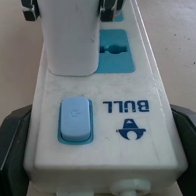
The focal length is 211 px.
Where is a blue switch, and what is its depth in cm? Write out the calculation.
Pixel: (76, 120)
Edges: (59, 119), (91, 119)
Size in pixels = 91 − 59 = 32 px
Real size ≈ 1.2 cm
Distance = focal length × real size / size in pixels = 211 × 1.2 / 32 = 7.9 cm
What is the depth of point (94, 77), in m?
0.096
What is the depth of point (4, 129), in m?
0.076
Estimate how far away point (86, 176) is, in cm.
7.5
